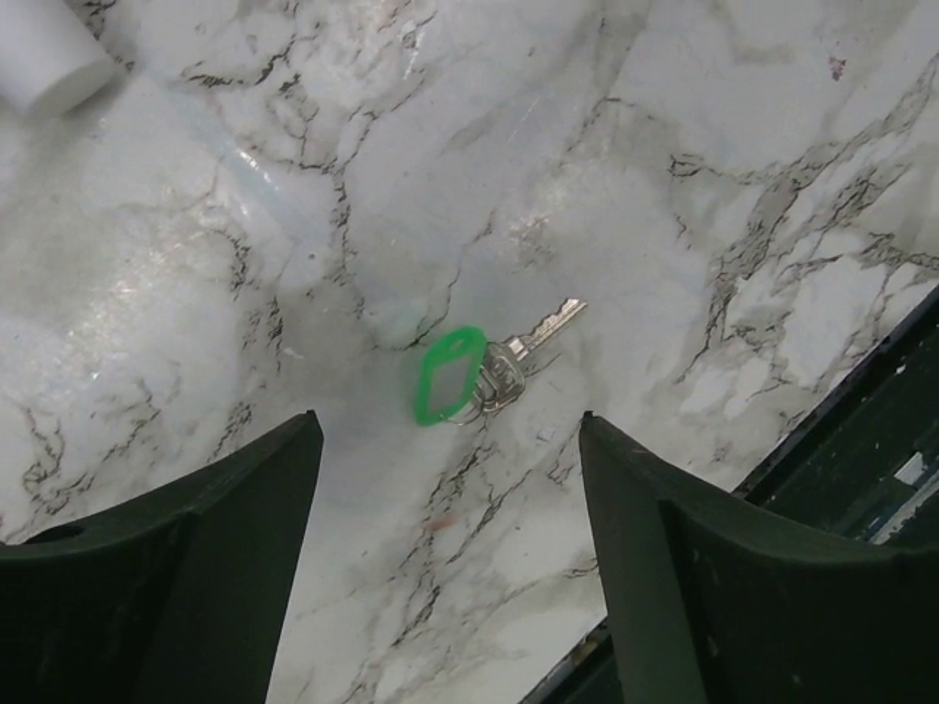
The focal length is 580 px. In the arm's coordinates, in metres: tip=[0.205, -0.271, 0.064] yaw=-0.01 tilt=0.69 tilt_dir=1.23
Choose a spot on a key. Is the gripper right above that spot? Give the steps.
Key: at (496, 367)
Going straight down, the gripper lands at: (416, 381)
Error right in the picture ≈ 0.029 m
Error up in the picture ≈ 0.003 m
Picture right, in the arm's axes = (cos(yaw), sin(yaw)) = (cos(-0.01), sin(-0.01)) = (1.000, -0.010)
Picture up, in the arm's axes = (-sin(yaw), cos(yaw)) = (0.010, 1.000)
Move = error right · picture right + error up · picture up = 0.029 · (1.000, -0.010) + 0.003 · (0.010, 1.000) = (0.029, 0.003) m
New position = tip + move = (0.205, -0.271) + (0.029, 0.003) = (0.234, -0.268) m
Distance to move = √(0.029² + 0.003²) = 0.029 m
Lined up (within 0.02 m)? 0.029 ≥ 0.02, so no
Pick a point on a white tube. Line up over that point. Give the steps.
White tube: at (53, 66)
Going straight down, the gripper lands at: (416, 381)
Error right in the picture ≈ -0.085 m
Error up in the picture ≈ 0.088 m
Picture right, in the arm's axes = (cos(yaw), sin(yaw)) = (cos(-0.01), sin(-0.01)) = (1.000, -0.010)
Picture up, in the arm's axes = (-sin(yaw), cos(yaw)) = (0.010, 1.000)
Move = error right · picture right + error up · picture up = -0.085 · (1.000, -0.010) + 0.088 · (0.010, 1.000) = (-0.084, 0.089) m
New position = tip + move = (0.205, -0.271) + (-0.084, 0.089) = (0.121, -0.182) m
Distance to move = √((-0.084)² + 0.089²) = 0.122 m
Already lined up (within 0.02 m)? 0.122 ≥ 0.02, so no
